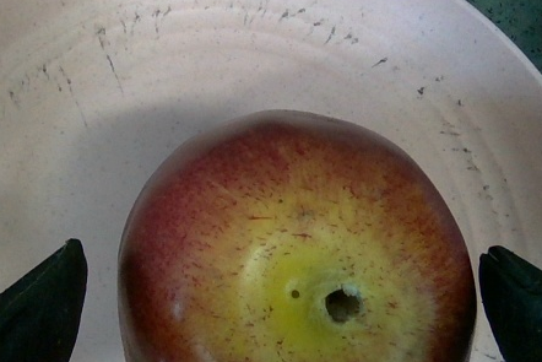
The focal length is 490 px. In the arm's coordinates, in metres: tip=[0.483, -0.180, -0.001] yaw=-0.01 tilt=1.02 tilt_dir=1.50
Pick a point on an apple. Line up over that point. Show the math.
Apple: at (298, 304)
Spot straight below the gripper: (275, 261)
Gap right in the picture ≈ 0.000 m
Gap up in the picture ≈ -0.012 m
Picture right, in the arm's axes = (cos(yaw), sin(yaw)) = (cos(-0.01), sin(-0.01)) = (1.000, -0.010)
Picture up, in the arm's axes = (-sin(yaw), cos(yaw)) = (0.010, 1.000)
Move = gap right × picture right + gap up × picture up = 0.000 × (1.000, -0.010) + (-0.012) × (0.010, 1.000) = (0.000, -0.012) m
Target = tip + move = (0.483, -0.180) + (0.000, -0.012) = (0.483, -0.192) m
Distance to move = √(0.000² + (-0.012)²) = 0.012 m
Lined up already (within 0.02 m)? 0.012 < 0.02, so yes
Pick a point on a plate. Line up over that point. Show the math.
Plate: at (11, 133)
Spot straight below the gripper: (275, 261)
Gap right in the picture ≈ -0.077 m
Gap up in the picture ≈ 0.051 m
Picture right, in the arm's axes = (cos(yaw), sin(yaw)) = (cos(-0.01), sin(-0.01)) = (1.000, -0.010)
Picture up, in the arm's axes = (-sin(yaw), cos(yaw)) = (0.010, 1.000)
Move = gap right × picture right + gap up × picture up = -0.077 × (1.000, -0.010) + 0.051 × (0.010, 1.000) = (-0.076, 0.052) m
Target = tip + move = (0.483, -0.180) + (-0.076, 0.052) = (0.407, -0.128) m
Distance to move = √((-0.076)² + 0.052²) = 0.092 m
Lined up already (within 0.02 m)? 0.092 ≥ 0.02, so no
